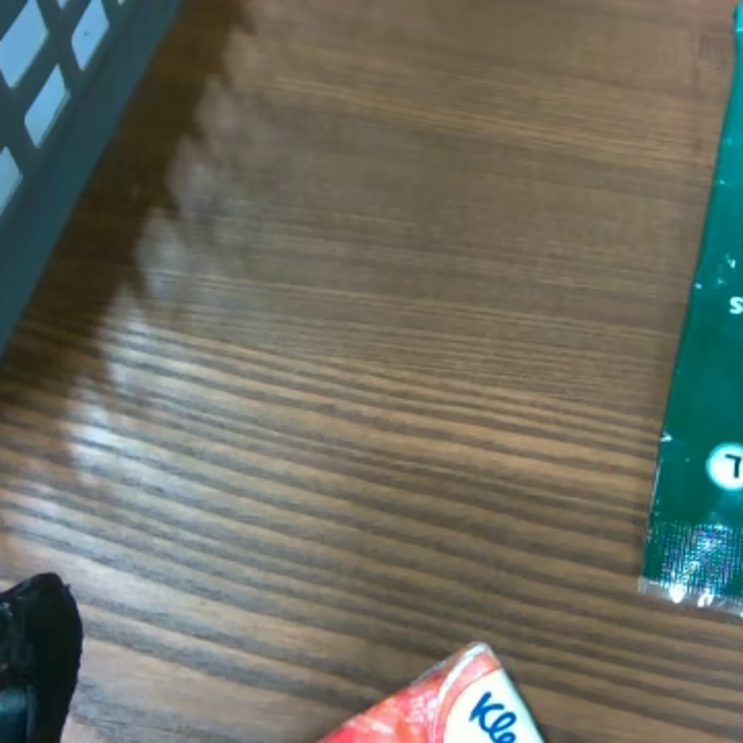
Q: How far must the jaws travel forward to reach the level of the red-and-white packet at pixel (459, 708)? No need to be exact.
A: approx. 5 cm
